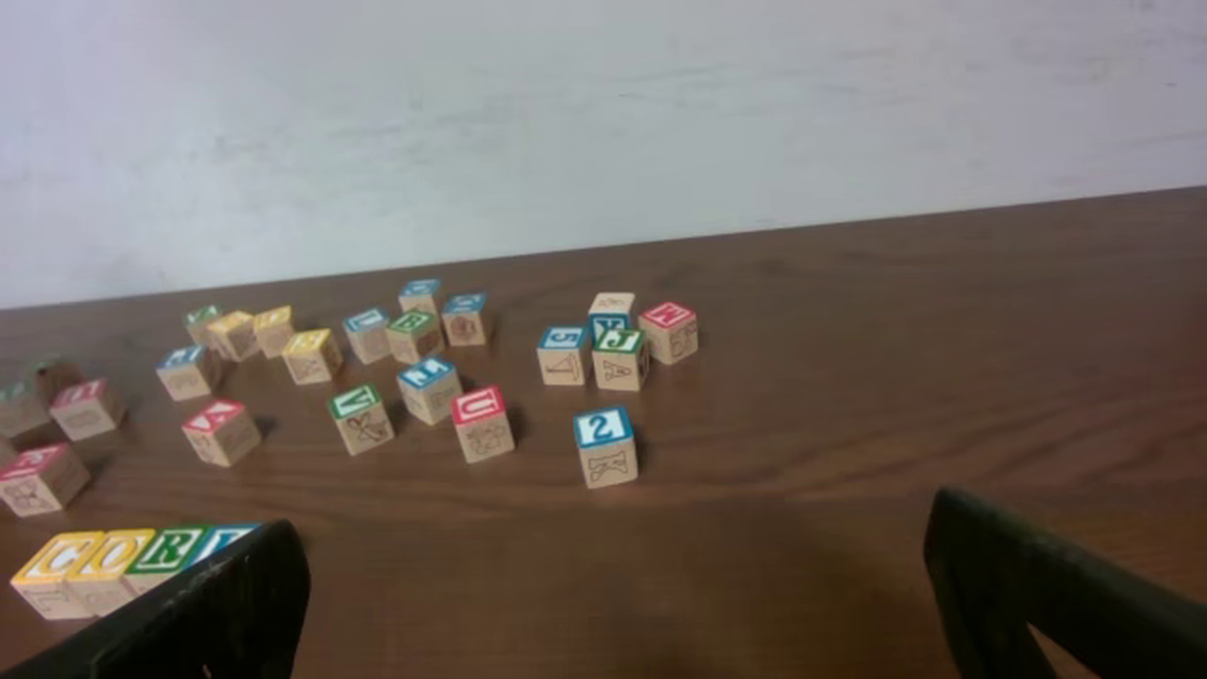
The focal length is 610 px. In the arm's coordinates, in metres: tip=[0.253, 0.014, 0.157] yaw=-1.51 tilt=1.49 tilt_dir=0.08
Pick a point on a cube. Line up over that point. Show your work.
Cube: pixel (429, 383)
Spot straight below the gripper: below the image
Offset right in the image ~ -0.128 m
Offset up in the image ~ 0.261 m
Image right, in the arm's axes = (cos(yaw), sin(yaw)) = (cos(-1.51), sin(-1.51)) = (0.061, -0.998)
Image up, in the arm's axes = (-sin(yaw), cos(yaw)) = (0.998, 0.061)
Move = offset right * image right + offset up * image up = -0.128 * (0.061, -0.998) + 0.261 * (0.998, 0.061) = (0.253, 0.144) m
Goal = tip + move = (0.253, 0.014) + (0.253, 0.144) = (0.506, 0.158) m
Distance to move = sqrt(0.253**2 + 0.144**2) = 0.291 m
Lined up before moving (within 0.02 m)? 0.291 >= 0.02, so no
